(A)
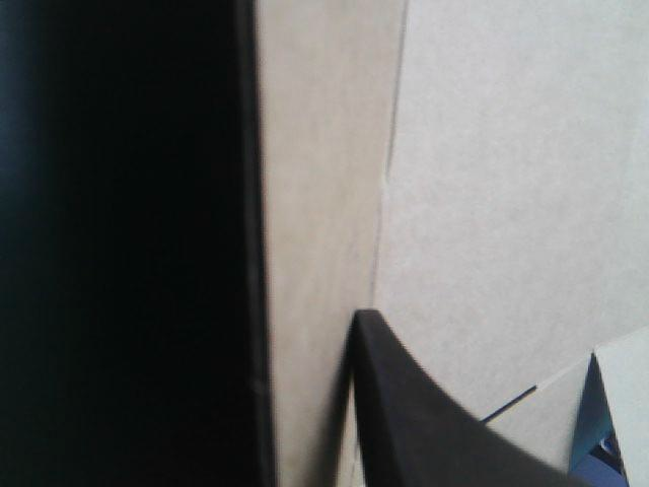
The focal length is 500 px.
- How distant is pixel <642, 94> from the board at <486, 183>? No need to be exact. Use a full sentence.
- Measured in 3D, the distance from the board at <486, 183> to pixel <642, 94> is 0.12m.
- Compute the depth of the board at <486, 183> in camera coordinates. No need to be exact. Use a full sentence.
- The distance from the camera to the board at <486, 183> is 0.17m.
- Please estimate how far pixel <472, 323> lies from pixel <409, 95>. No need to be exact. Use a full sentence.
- Between pixel <472, 323> and pixel <409, 95>, the distance is 0.10m.
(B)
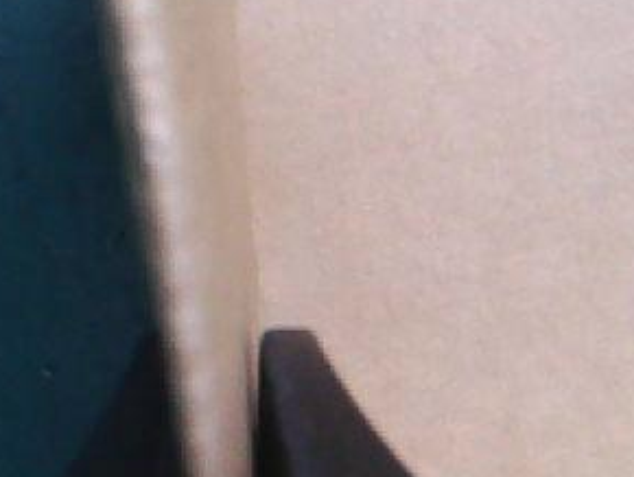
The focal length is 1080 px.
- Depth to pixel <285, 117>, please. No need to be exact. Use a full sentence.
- The camera is separated from pixel <285, 117> by 0.18m.
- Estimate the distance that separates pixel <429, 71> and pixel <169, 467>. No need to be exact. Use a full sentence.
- Pixel <429, 71> and pixel <169, 467> sit about 0.11m from each other.
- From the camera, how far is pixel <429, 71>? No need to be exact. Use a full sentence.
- In camera coordinates, pixel <429, 71> has a depth of 0.18m.
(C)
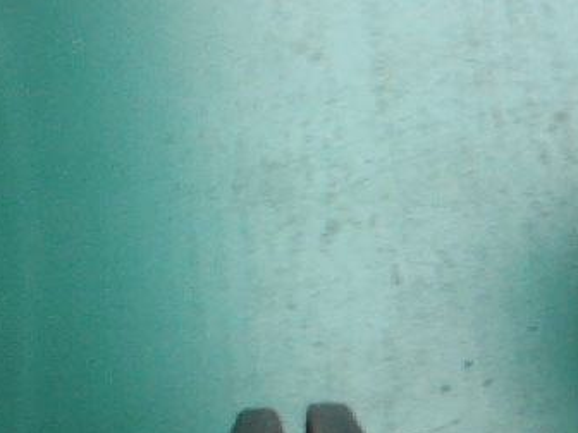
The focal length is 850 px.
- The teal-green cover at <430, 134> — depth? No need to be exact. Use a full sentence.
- From the lens, the teal-green cover at <430, 134> is about 0.35m away.
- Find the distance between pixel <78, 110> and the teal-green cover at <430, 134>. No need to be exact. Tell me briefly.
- Straight-line distance, pixel <78, 110> to the teal-green cover at <430, 134>: 0.14m.
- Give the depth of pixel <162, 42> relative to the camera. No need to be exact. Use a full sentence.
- Seen from the camera, pixel <162, 42> lies at a depth of 0.36m.
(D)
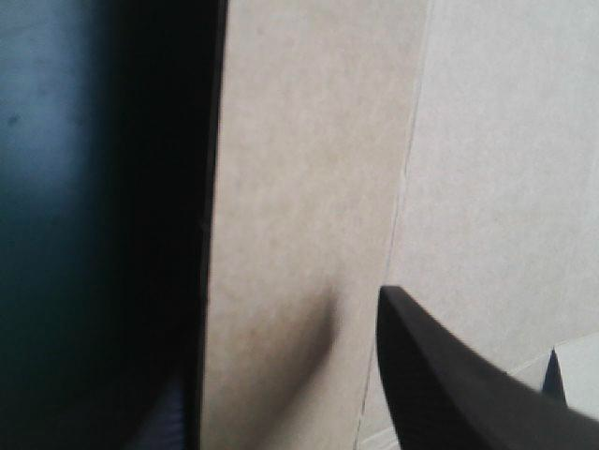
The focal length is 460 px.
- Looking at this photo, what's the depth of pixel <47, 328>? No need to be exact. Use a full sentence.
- Measured from the camera, pixel <47, 328> is 0.09m away.
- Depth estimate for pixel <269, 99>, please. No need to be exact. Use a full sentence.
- From the viewpoint of this photo, pixel <269, 99> is 0.08m away.
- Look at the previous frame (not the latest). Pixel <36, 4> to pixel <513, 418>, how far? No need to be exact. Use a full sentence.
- The vector from pixel <36, 4> to pixel <513, 418> has a length of 0.25m.
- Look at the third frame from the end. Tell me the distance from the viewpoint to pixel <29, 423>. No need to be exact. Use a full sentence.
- Looking through the camera, pixel <29, 423> is about 0.20m away.
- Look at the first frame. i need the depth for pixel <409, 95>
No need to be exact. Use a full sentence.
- In camera coordinates, pixel <409, 95> has a depth of 0.13m.
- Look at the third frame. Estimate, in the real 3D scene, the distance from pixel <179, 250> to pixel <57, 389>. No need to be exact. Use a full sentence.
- Measured point to point, pixel <179, 250> and pixel <57, 389> are 0.07m apart.
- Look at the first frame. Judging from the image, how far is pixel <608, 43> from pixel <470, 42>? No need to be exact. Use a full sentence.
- Pixel <608, 43> and pixel <470, 42> sit about 0.09m from each other.
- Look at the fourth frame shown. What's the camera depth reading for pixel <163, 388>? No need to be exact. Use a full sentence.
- Pixel <163, 388> lies at roughly 0.07m from the camera.
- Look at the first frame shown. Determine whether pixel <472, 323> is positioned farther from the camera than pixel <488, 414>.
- no
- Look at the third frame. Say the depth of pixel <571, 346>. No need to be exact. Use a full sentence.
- Pixel <571, 346> lies at roughly 0.33m from the camera.
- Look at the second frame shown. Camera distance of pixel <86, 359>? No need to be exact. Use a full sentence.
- The camera is separated from pixel <86, 359> by 0.20m.
